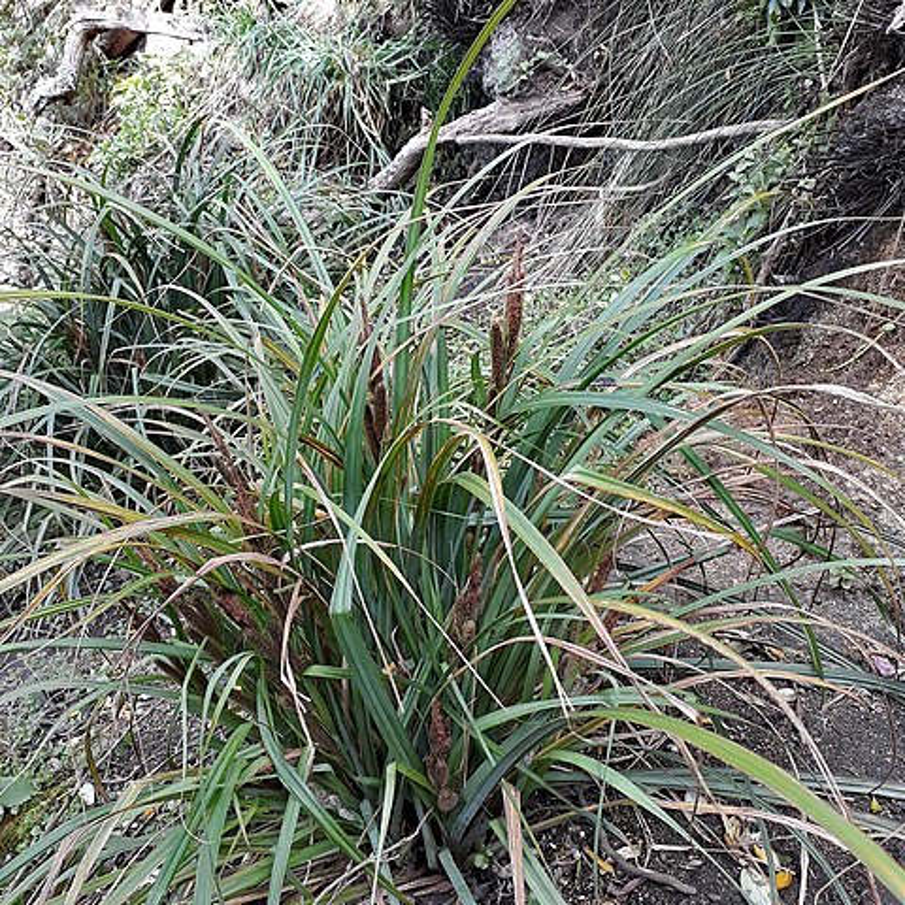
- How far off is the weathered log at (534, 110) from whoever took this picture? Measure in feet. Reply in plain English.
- Close to 9.1 ft.
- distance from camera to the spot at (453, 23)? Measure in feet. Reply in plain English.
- Roughly 9.6 ft from the viewpoint.
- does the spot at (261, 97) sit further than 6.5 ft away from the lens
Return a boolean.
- true
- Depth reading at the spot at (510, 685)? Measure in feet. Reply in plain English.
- The spot at (510, 685) sits about 5.3 ft away.
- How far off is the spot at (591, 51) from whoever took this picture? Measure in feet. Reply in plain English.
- The camera is 9.0 ft from the spot at (591, 51).
